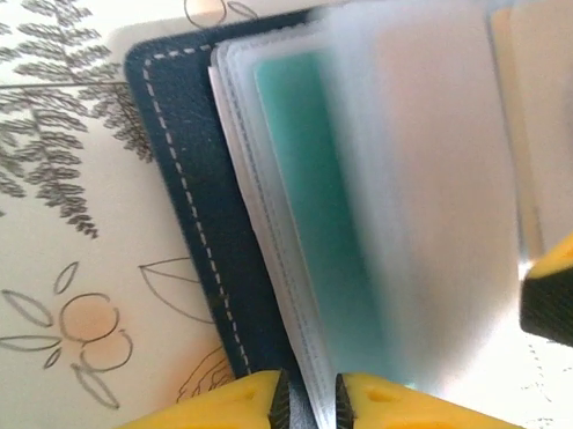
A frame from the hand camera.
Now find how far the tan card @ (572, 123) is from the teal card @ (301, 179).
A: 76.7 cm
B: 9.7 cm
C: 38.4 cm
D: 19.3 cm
B
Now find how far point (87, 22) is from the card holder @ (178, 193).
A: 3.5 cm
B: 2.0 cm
A
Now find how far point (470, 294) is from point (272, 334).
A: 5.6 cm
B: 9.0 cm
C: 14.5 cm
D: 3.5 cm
A
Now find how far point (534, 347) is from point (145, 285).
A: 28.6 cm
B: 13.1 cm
B
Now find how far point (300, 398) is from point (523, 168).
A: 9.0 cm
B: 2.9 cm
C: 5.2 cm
A
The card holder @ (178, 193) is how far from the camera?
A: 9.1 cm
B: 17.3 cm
A
